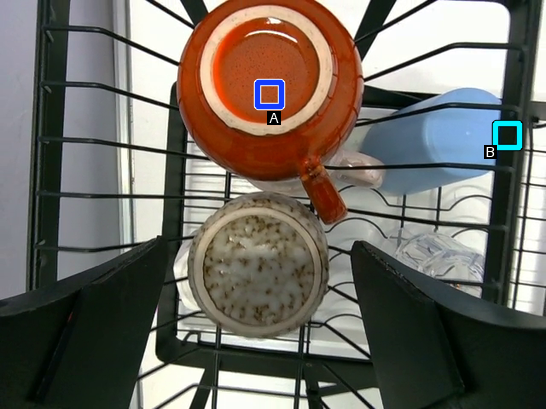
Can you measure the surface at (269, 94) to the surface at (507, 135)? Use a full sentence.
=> Measured point to point, the surface at (269, 94) and the surface at (507, 135) are 100 mm apart.
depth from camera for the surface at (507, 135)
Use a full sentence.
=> Along the camera's viewing axis, the surface at (507, 135) is 137 mm out.
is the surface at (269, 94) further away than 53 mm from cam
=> yes
